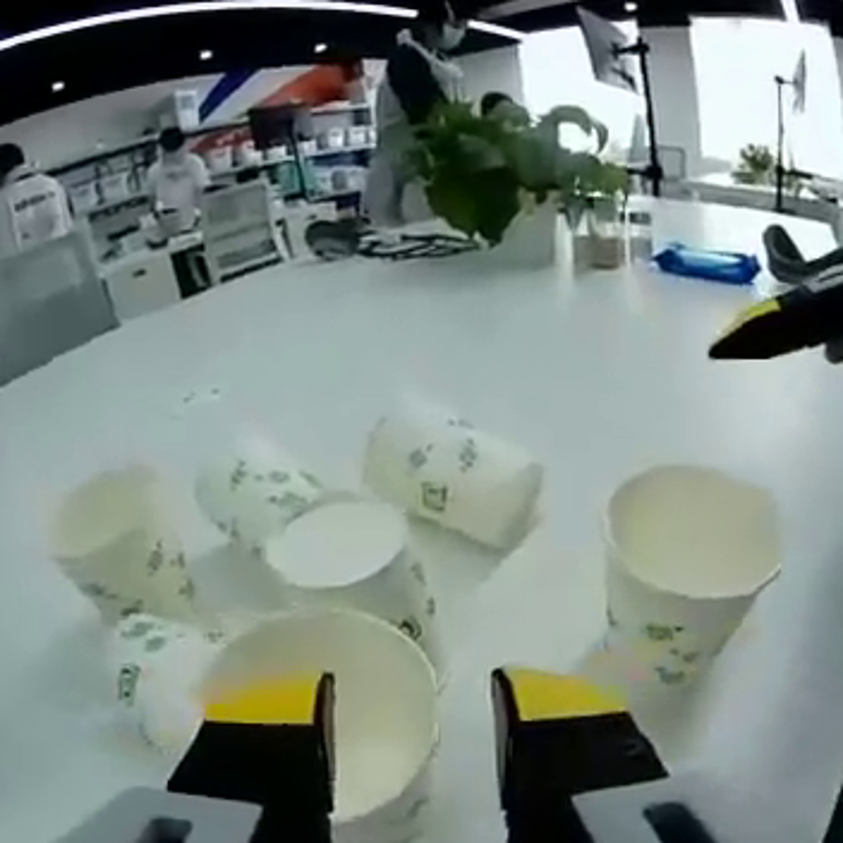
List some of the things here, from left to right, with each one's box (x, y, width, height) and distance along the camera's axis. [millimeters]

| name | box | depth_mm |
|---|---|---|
| white paper cup | [48, 465, 148, 158] | 201 |
| white paper cup | [105, 615, 115, 144] | 158 |
| white paper cup | [196, 441, 137, 115] | 252 |
| computer monitor | [249, 105, 62, 46] | 3507 |
| white paper cup | [263, 501, 173, 160] | 171 |
| white paper cup | [364, 405, 180, 146] | 268 |
| green potted plant | [410, 103, 217, 146] | 707 |
| computer monitor | [577, 7, 62, 86] | 1598 |
| white paper cup | [606, 467, 175, 225] | 183 |
| blue plastic packet | [651, 242, 111, 43] | 698 |
| green potted plant | [730, 144, 70, 50] | 2939 |

